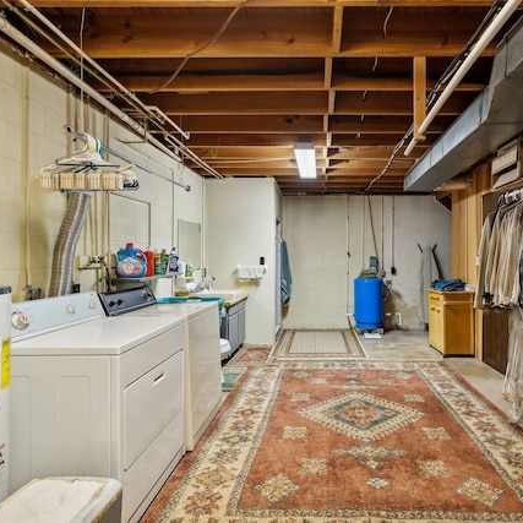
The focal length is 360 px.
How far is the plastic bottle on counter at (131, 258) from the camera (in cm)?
269.9
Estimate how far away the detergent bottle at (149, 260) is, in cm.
285.2
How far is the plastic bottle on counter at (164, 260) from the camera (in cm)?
307.4
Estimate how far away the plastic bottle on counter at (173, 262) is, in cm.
325.3
